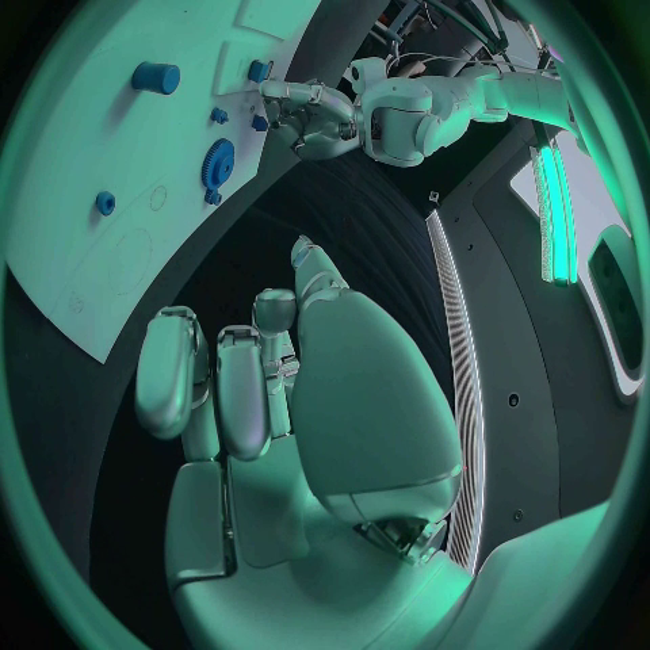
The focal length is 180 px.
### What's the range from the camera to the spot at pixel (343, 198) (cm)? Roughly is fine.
119 cm from the camera.

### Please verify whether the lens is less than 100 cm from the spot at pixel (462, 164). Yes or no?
no

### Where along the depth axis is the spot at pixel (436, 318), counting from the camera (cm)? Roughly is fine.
It's about 149 cm away.

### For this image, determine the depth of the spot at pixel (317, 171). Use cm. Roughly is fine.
Its depth is about 113 cm.

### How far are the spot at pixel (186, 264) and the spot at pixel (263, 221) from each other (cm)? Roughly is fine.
~53 cm

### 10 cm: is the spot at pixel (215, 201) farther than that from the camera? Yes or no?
yes

